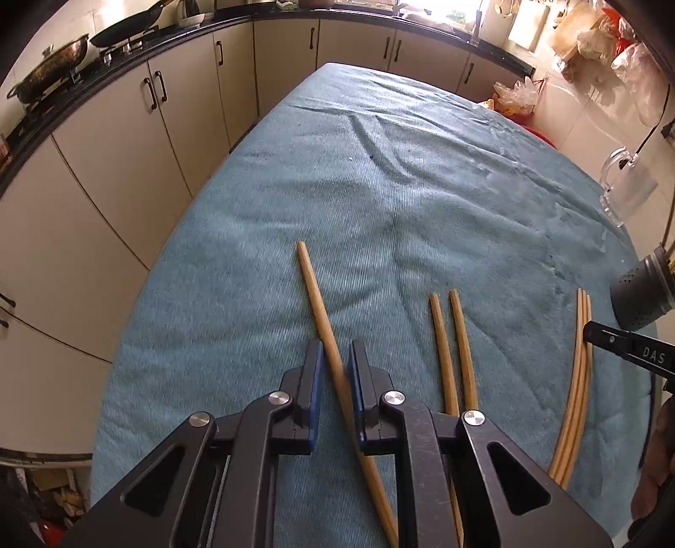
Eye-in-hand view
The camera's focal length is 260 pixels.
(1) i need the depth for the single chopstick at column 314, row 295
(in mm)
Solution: About 137 mm.
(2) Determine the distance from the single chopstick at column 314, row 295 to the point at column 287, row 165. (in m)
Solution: About 0.115 m.
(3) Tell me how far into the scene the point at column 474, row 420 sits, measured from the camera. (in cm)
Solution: About 6.2 cm.
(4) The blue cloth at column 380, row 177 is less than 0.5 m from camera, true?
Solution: Yep.
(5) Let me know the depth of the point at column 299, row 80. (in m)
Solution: About 1.094 m.
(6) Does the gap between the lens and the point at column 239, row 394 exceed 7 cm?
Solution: Yep.
